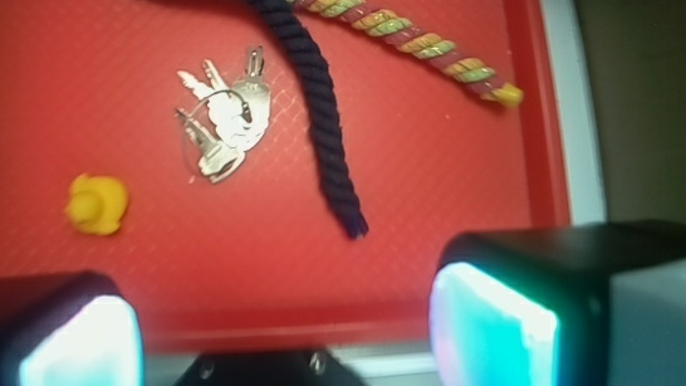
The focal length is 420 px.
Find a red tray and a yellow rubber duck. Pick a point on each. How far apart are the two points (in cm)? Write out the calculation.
Red tray: at (42, 81), depth ≈ 23.6 cm
Yellow rubber duck: at (98, 199), depth ≈ 21.6 cm
Difference across the image ≈ 7.9 cm
Depth difference = 23.6 − 21.6 = 2.0 cm
Distance = √(difference across the image² + depth difference²) = √(7.9² + 2.0²) = 8.1 cm
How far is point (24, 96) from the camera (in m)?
0.234
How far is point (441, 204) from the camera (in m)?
0.247
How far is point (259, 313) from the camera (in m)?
0.228
